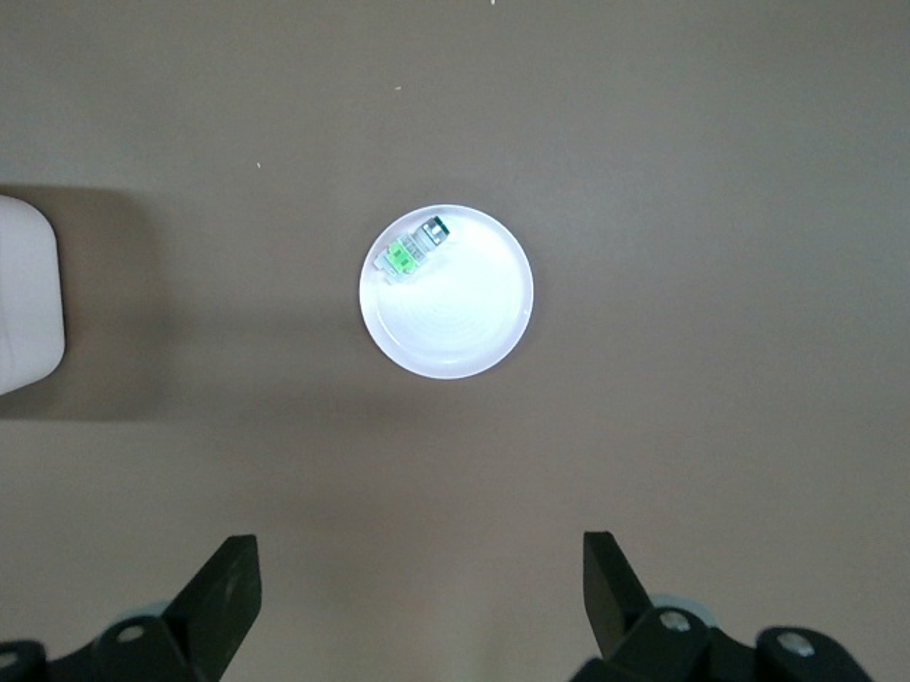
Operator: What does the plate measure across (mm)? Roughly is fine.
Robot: 183 mm, roughly.
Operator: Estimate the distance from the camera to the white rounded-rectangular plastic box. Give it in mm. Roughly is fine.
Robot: Around 542 mm.
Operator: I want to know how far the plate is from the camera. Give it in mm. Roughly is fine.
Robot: It's 602 mm away.
